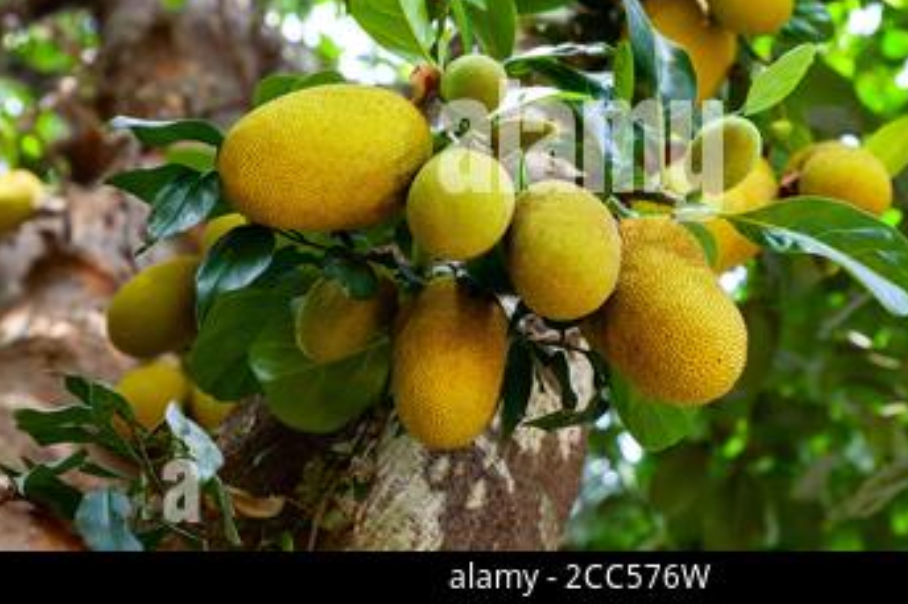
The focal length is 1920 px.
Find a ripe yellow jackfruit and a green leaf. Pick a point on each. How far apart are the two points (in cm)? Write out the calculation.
Ripe yellow jackfruit: at (325, 159), depth ≈ 216.0 cm
Green leaf: at (840, 243), depth ≈ 232.2 cm
Gap across the image ≈ 60.9 cm
Depth gap = 232.2 - 216.0 = 16.2 cm
Total distance = √(gap across the image² + depth gap²) = √(60.9² + 16.2²) = 63.0 cm
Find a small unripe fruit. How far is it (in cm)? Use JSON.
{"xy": [450, 365], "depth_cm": 222.6}
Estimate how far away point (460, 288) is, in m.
2.316
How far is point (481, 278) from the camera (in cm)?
231.6
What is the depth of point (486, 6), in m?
2.474
